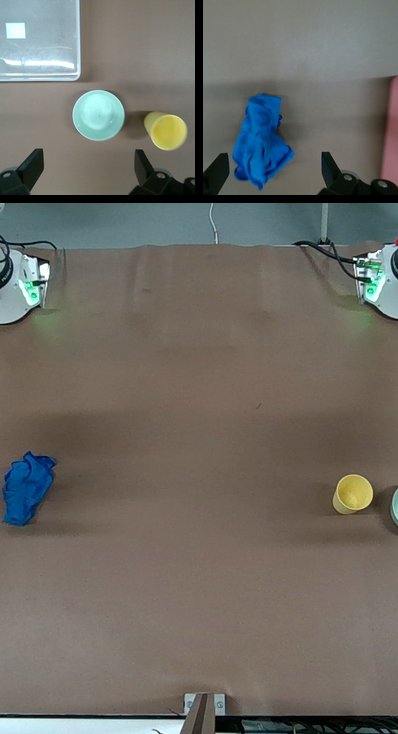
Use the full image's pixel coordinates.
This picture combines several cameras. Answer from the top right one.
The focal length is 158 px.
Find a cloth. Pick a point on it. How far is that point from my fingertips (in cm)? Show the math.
Where the fingertips would meet: pixel (275, 155), depth ≈ 16.4 cm
Cloth: pixel (261, 140), depth ≈ 22.8 cm
Forward = object depth - fingertip depth = 22.8 - 16.4 = 6.4 cm
Right of the fingertips ≈ -2.5 cm
Down from the fingertips ≈ 0.1 cm
Distance = √(forward² + right² + down²) = √(6.4² + (-2.5)² + 0.1²) = 6.9 cm
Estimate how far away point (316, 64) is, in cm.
26.5
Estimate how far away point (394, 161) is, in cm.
24.6
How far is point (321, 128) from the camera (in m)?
0.28
